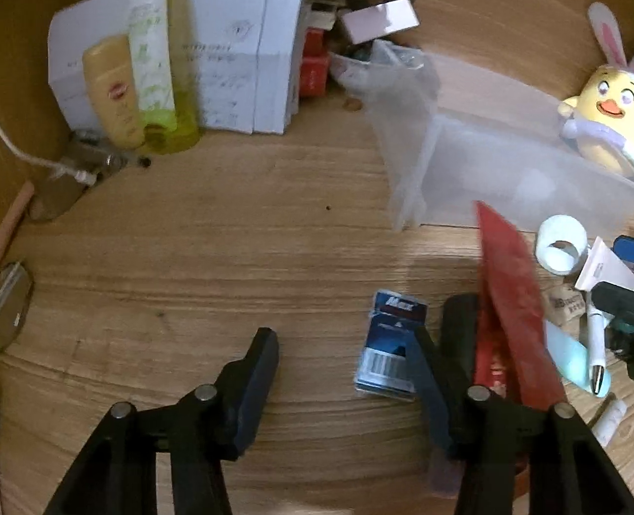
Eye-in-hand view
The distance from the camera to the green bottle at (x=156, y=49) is 14.7 cm.
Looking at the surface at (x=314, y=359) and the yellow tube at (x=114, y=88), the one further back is the yellow tube at (x=114, y=88).
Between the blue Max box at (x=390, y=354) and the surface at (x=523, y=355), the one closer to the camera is the surface at (x=523, y=355).
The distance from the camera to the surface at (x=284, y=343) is 13.0 cm.
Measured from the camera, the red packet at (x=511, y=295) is 10.6 cm away.
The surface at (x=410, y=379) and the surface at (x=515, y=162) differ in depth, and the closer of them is the surface at (x=410, y=379).
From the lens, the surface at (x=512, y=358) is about 8.8 cm away.
